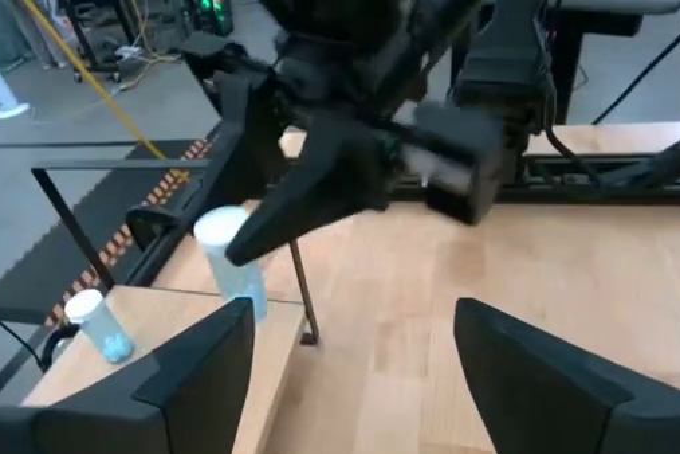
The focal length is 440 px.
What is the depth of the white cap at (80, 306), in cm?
29.0
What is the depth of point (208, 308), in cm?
37.1
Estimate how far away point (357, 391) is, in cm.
33.9
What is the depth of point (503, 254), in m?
0.423
